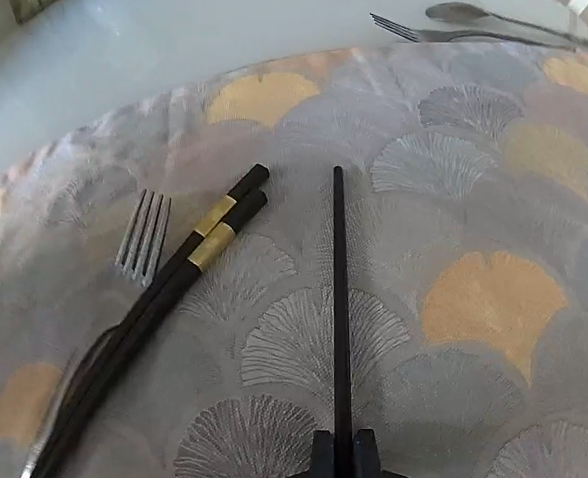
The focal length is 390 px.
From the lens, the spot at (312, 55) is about 8 inches away.
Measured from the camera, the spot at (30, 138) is 10 inches away.
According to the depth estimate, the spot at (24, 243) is 7 inches from the camera.
